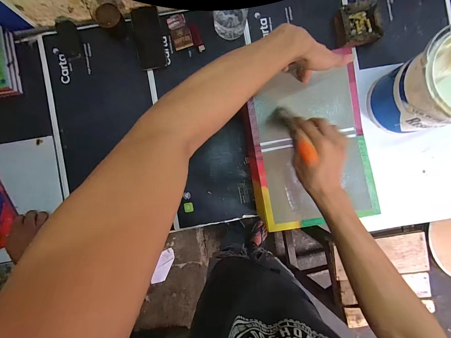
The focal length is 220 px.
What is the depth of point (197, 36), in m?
0.598
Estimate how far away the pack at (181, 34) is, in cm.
60.4
